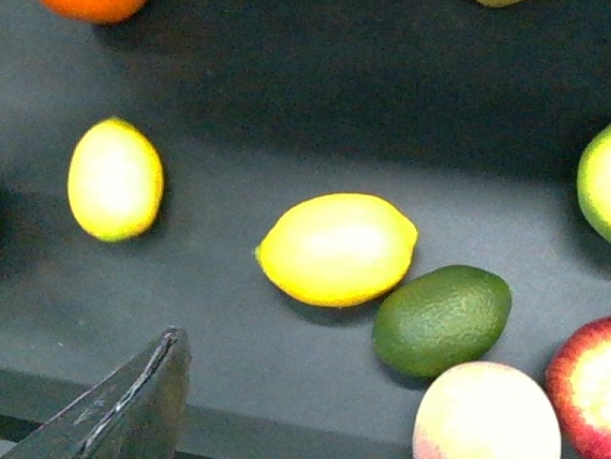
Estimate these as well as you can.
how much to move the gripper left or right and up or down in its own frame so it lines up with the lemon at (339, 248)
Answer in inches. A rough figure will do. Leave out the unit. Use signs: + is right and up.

-1, -4

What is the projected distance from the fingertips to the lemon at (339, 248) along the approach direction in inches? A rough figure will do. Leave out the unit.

8

